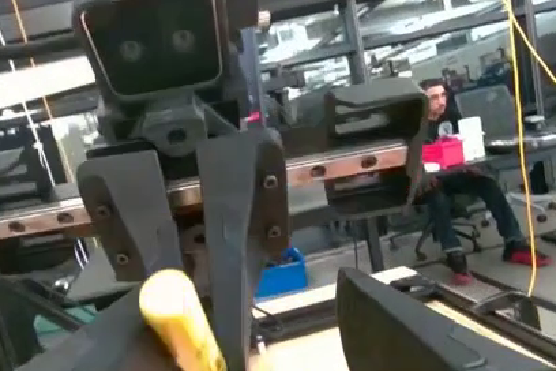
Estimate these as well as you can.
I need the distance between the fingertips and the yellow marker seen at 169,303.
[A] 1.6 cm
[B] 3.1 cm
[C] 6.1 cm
B

